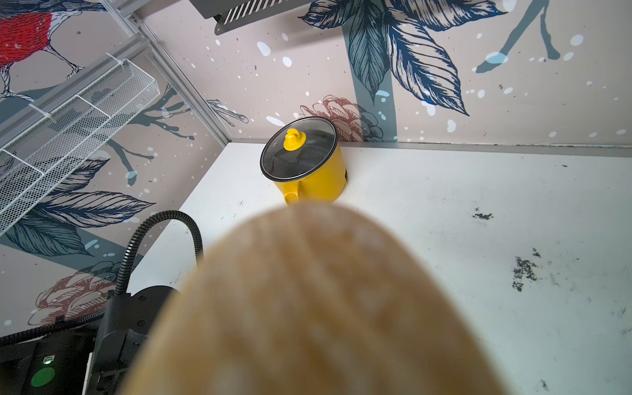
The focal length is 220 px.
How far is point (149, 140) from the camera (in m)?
0.67
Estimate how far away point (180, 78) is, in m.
0.69
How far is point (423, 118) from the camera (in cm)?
49.0
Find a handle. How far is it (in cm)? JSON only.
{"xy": [290, 187], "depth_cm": 40.6}
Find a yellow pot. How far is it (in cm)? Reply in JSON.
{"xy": [301, 162], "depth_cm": 42.3}
